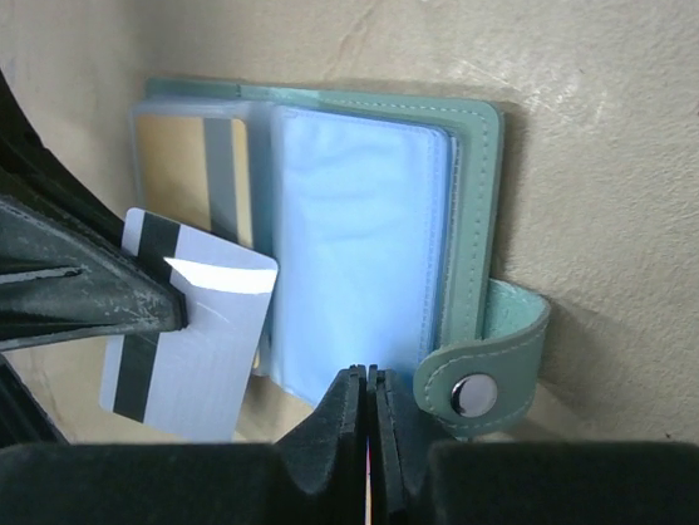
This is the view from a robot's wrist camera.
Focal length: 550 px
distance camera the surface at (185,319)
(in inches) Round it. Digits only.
7
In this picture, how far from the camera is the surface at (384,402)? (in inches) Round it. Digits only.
5
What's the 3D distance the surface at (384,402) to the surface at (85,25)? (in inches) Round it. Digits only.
9
